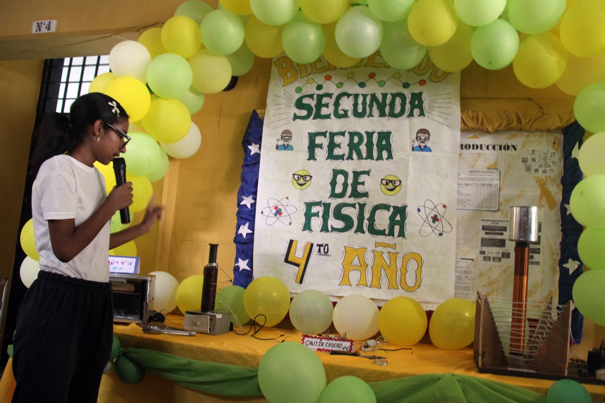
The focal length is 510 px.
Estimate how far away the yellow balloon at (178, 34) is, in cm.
258.4
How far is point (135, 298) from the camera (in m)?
2.490
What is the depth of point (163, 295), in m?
2.742
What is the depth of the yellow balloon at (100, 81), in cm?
262.5
